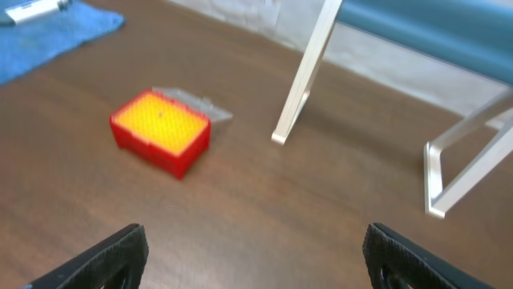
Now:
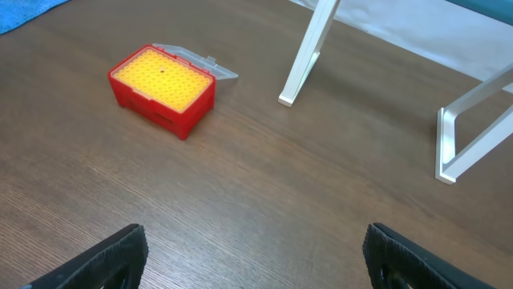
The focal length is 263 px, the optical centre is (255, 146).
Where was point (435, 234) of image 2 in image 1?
hidden
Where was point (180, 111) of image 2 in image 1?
[177, 153]
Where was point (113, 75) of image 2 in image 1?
[114, 119]
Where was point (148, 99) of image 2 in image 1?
[147, 142]
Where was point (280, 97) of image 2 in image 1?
[273, 136]
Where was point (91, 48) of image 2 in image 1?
[93, 92]
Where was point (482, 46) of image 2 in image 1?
[459, 85]
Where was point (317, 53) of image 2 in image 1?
[306, 93]
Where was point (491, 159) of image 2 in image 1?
[478, 192]
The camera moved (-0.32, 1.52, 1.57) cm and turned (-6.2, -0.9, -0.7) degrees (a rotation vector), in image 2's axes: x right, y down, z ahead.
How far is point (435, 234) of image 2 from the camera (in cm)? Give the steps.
In image 1: hidden, so can't triangulate
Depth by eye ≈ 36.2 cm
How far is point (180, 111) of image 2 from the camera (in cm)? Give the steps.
In image 1: (177, 153)
Lens distortion: small
With the camera's turn undone = (177, 153) rotated by (6.2, 0.9, 0.7) degrees = (181, 124)
Parallax in y = 124 − 111 = 13 px
Pixels from centre = 124 − 146 = -22 px
Depth = (focal length × move down − pixels from centre × move ahead) ÷ parallax = (263 × 1.52 − (-22) × 1.57) ÷ 13 = (399.76 − (-34.54)) ÷ 13 = 434.3 ÷ 13 = 33.4 cm
